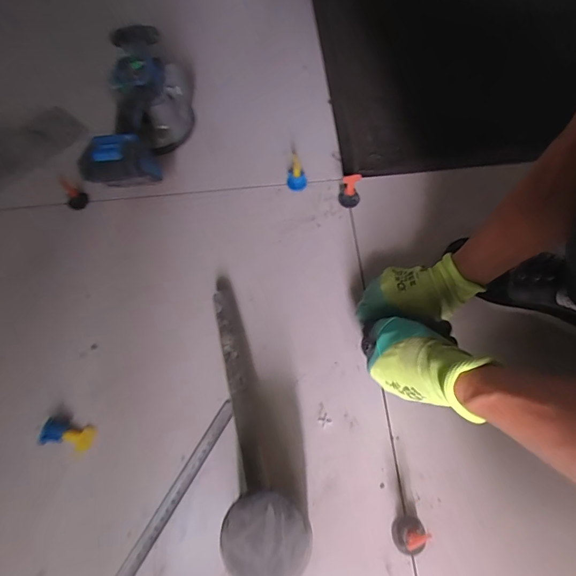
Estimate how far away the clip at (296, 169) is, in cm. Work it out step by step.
Edge pixels: (295, 153), (295, 191)
Physical span ≈ 6.1 cm
Span in the image = 191 − 153 = 38 px
Focal length ≈ 390 px
Depth = focal length × physical span ÷ span in the image = 390 × 6.1 ÷ 38 = 62.6 cm
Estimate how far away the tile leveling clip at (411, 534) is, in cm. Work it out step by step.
Edge pixels: (396, 517), (421, 551)
Physical span ≈ 4.3 cm
Span in the image = √((421 − 396)² + (551 − 517)²) = 42 px
Depth = focal length × physical span ÷ span in the image = 390 × 4.3 ÷ 42 = 39.9 cm
